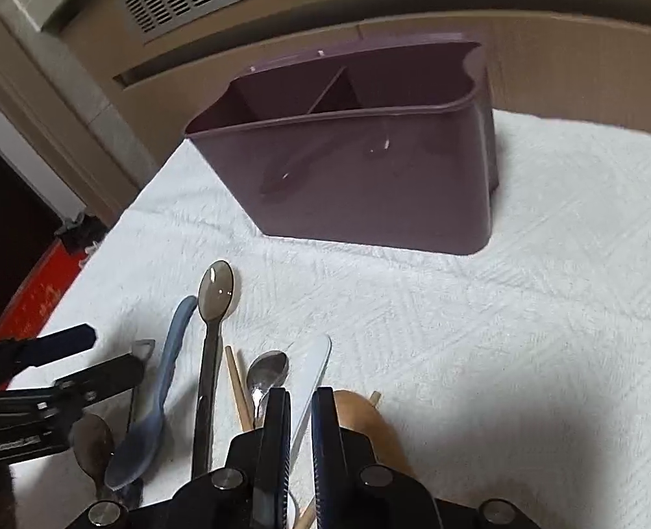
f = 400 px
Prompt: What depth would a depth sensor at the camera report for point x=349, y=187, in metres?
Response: 0.223

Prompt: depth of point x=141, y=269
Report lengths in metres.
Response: 0.350

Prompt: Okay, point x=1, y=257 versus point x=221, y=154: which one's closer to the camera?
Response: point x=221, y=154

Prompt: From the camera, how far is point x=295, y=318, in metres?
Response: 0.248

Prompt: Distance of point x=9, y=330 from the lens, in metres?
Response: 1.452

